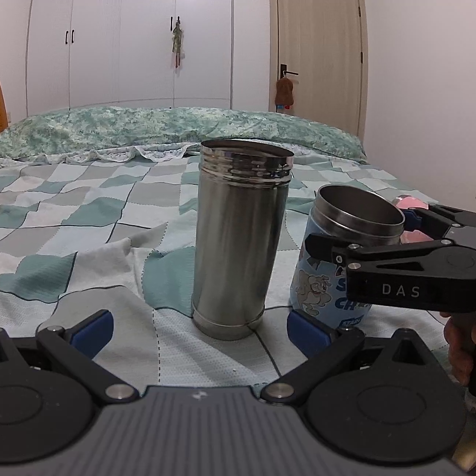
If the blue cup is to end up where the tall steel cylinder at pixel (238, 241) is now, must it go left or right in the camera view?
left

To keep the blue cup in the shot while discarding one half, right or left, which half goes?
left

